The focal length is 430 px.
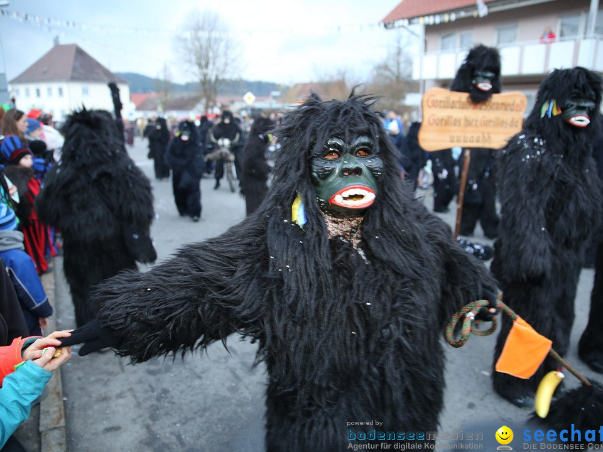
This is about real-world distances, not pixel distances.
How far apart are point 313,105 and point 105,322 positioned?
124cm

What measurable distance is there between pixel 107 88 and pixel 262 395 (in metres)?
56.6

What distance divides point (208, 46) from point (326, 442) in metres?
26.9

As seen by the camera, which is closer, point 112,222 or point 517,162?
point 517,162

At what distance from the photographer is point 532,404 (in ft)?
10.7

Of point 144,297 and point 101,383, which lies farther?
point 101,383

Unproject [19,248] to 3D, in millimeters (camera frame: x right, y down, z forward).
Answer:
(-1937, 157, 2958)

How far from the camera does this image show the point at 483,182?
7628mm

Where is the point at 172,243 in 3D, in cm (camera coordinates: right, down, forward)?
(-218, 30, 727)

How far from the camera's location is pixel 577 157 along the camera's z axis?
315cm

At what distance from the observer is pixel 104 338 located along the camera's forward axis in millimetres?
1663

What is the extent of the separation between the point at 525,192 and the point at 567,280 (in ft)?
2.41

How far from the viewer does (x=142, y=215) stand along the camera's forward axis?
3.91 metres

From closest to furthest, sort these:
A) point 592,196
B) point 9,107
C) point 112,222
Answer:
1. point 592,196
2. point 112,222
3. point 9,107

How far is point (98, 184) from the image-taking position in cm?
383

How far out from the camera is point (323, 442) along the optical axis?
5.76 ft

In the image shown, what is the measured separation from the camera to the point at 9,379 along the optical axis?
4.90 feet

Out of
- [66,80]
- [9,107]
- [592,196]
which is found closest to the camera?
[592,196]

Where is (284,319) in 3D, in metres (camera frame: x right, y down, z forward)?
(-0.07, 0.38, 1.76)

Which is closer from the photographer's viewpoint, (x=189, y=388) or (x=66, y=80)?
(x=189, y=388)

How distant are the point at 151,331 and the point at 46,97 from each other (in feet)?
201

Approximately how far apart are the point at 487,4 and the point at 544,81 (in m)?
17.2

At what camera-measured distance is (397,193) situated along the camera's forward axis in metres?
1.92
